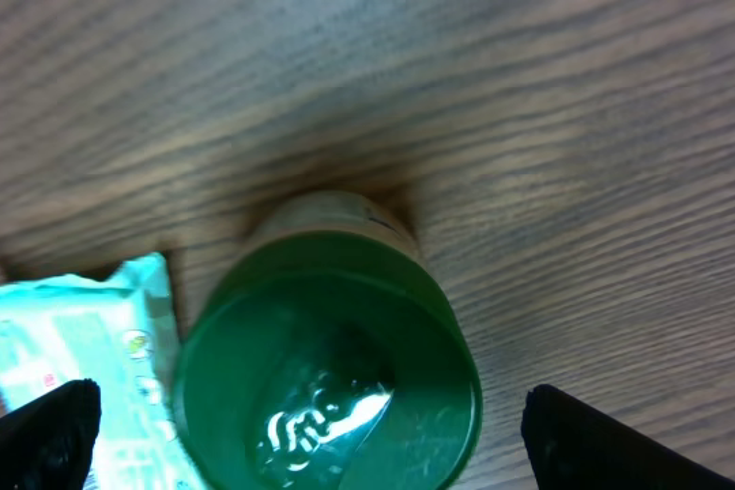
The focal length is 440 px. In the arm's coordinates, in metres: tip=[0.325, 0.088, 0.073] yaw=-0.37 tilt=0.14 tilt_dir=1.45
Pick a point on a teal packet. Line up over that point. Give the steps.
Teal packet: pixel (68, 327)
Going straight down, the gripper lands at: (313, 405)
Offset right in the image ≈ -0.088 m
Offset up in the image ≈ -0.012 m, ignoring height (the point only appears above the landing spot because of the viewpoint)
Image right, in the arm's axes = (cos(yaw), sin(yaw)) = (cos(-0.37), sin(-0.37)) = (0.932, -0.362)
Image up, in the arm's axes = (-sin(yaw), cos(yaw)) = (0.362, 0.932)
Move = offset right × image right + offset up × image up = -0.088 × (0.932, -0.362) + (-0.012) × (0.362, 0.932) = (-0.086, 0.021) m
Target = tip + move = (0.325, 0.088) + (-0.086, 0.021) = (0.239, 0.109) m
Distance to move = √((-0.086)² + 0.021²) = 0.089 m
Already lined up (within 0.02 m)? 0.089 ≥ 0.02, so no
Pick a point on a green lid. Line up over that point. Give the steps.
Green lid: pixel (328, 392)
Going straight down, the gripper lands at: (313, 405)
Offset right in the image ≈ 0.003 m
Offset up in the image ≈ 0.006 m
Image right, in the arm's axes = (cos(yaw), sin(yaw)) = (cos(-0.37), sin(-0.37)) = (0.932, -0.362)
Image up, in the arm's axes = (-sin(yaw), cos(yaw)) = (0.362, 0.932)
Move = offset right × image right + offset up × image up = 0.003 × (0.932, -0.362) + 0.006 × (0.362, 0.932) = (0.005, 0.005) m
Target = tip + move = (0.325, 0.088) + (0.005, 0.005) = (0.330, 0.093) m
Distance to move = √(0.005² + 0.005²) = 0.007 m
Already lined up (within 0.02 m)? 0.007 < 0.02, so yes
